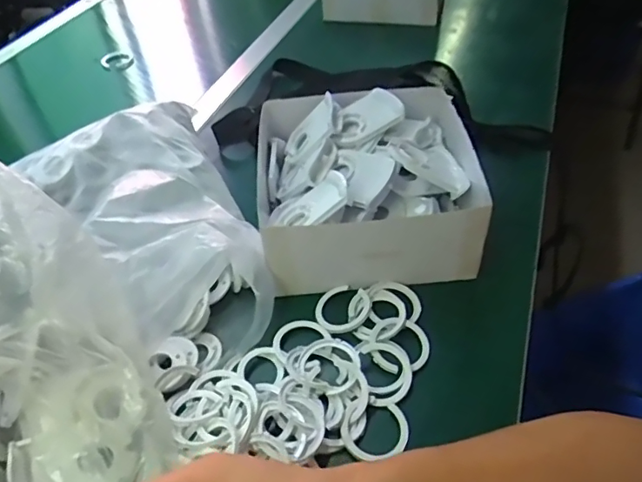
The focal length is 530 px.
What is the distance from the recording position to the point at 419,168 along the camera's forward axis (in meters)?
0.494

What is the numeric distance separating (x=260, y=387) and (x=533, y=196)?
0.375m

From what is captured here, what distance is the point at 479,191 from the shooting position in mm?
509

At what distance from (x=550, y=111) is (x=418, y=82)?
22.9 centimetres

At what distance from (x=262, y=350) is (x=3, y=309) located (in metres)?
0.202

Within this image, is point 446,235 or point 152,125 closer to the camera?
point 446,235

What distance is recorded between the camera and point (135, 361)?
398mm

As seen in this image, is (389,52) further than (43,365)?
Yes

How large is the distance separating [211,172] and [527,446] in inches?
15.92

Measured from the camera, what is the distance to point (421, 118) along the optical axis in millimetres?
589

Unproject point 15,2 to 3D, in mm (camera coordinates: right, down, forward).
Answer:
(-995, -777, 1713)

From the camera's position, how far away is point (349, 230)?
1.457ft

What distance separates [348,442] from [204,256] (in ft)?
0.592

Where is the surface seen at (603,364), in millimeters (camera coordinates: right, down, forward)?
(599, 263, 1118)

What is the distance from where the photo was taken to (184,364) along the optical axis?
43.7 cm

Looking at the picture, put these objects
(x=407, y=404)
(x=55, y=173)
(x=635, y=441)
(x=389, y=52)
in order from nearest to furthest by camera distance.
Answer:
(x=635, y=441)
(x=407, y=404)
(x=55, y=173)
(x=389, y=52)

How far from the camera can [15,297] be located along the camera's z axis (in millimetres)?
335

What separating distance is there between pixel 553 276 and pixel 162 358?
0.590 m

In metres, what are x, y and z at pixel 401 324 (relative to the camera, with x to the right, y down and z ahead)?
(0.071, 0.073, 0.462)

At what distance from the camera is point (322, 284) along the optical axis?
1.638 feet

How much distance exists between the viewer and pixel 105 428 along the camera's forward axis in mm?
376

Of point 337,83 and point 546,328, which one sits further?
point 546,328

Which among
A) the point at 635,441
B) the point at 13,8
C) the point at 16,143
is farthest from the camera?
the point at 16,143
